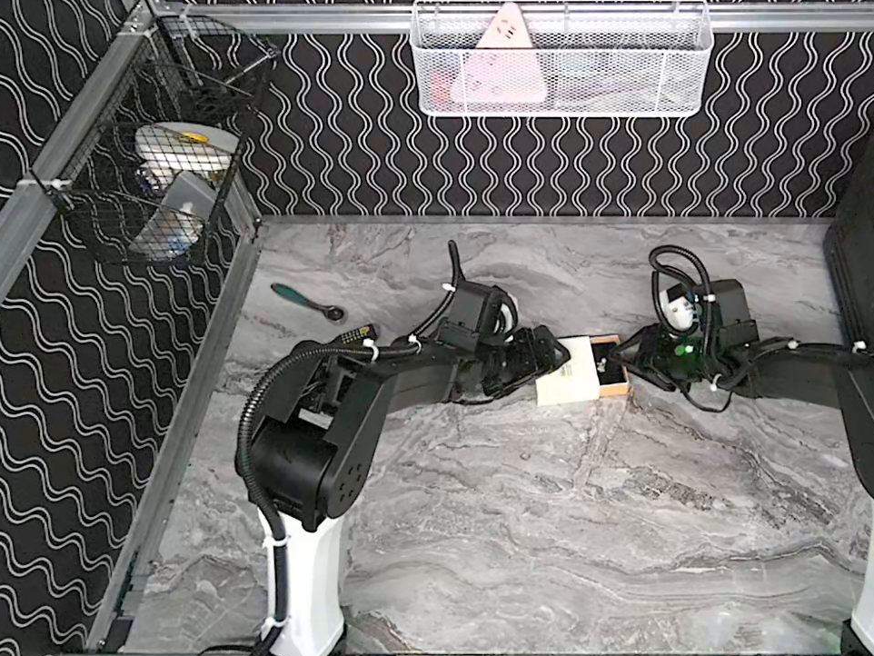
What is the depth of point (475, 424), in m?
0.982
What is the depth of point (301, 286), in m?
1.138
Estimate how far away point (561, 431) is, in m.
0.971
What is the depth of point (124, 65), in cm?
85.2
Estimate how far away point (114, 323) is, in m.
0.880
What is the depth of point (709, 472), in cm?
93.1
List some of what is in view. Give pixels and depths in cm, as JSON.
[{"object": "pink triangle card", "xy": [503, 68], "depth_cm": 87.8}]
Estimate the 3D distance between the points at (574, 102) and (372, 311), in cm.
46.8
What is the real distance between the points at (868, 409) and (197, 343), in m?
0.994
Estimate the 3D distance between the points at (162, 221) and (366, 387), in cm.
45.5
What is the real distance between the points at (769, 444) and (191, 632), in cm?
78.1
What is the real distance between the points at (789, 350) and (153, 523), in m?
0.854
